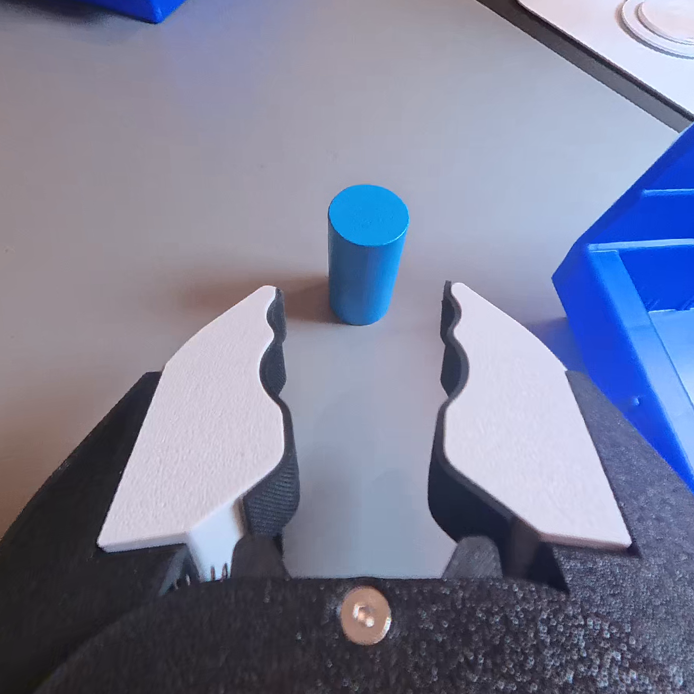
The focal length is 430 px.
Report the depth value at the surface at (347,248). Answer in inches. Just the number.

6

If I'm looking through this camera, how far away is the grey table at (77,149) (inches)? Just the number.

9

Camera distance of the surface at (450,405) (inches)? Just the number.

3

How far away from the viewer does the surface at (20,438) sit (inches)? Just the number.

7

